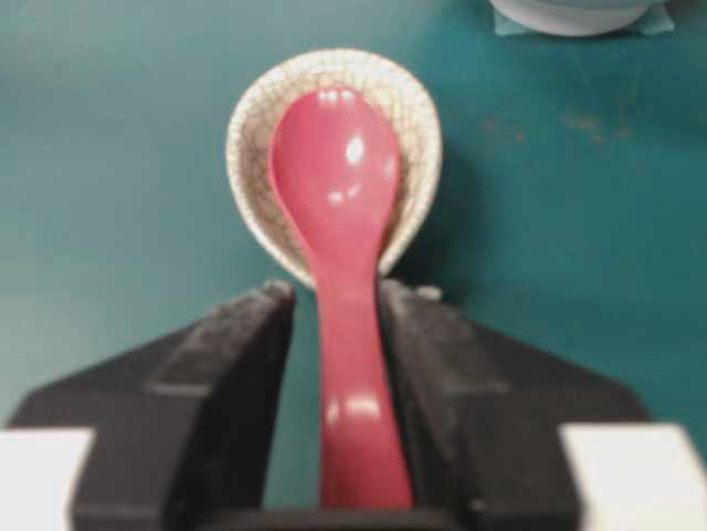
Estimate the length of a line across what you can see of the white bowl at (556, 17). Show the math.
Actual size ≈ 4.5 cm
Edge pixels: (509, 18), (637, 18)
Apparent size = 637 - 509 = 128 px
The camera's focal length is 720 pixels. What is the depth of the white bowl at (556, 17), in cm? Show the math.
Distance from the camera = focal length × actual size / apparent size = 720 × 4.5 / 128 = 25.3 cm
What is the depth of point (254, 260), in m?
0.221
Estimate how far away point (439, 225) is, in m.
0.224
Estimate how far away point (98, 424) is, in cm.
8.5
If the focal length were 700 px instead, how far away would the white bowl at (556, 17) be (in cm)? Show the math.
Distance from the camera = focal length × actual size / apparent size = 700 × 4.5 / 128 = 24.6 cm
